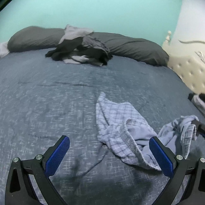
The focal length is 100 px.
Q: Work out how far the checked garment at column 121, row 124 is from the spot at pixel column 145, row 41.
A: Approx. 107.7 cm
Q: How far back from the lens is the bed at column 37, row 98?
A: Approx. 24.3 cm
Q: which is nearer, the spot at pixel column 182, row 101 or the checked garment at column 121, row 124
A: The checked garment at column 121, row 124
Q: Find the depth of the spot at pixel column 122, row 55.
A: Approx. 83.2 cm
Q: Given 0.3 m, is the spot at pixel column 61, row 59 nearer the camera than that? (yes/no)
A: No
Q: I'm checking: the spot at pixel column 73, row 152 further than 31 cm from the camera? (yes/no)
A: No
